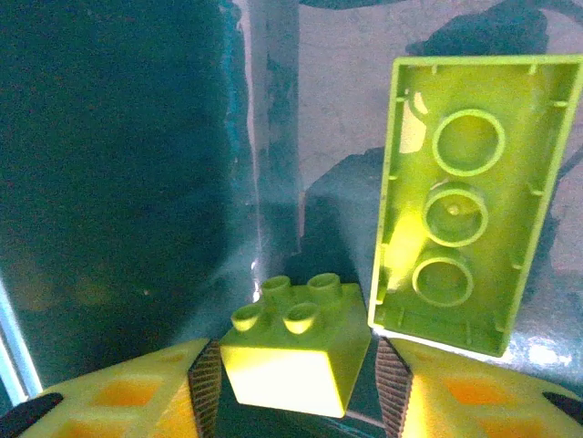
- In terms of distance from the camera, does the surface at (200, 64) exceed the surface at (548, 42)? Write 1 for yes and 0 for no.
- 1
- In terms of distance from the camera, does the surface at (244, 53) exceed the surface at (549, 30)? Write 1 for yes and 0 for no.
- 1
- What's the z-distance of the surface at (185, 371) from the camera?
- ~0.071 metres
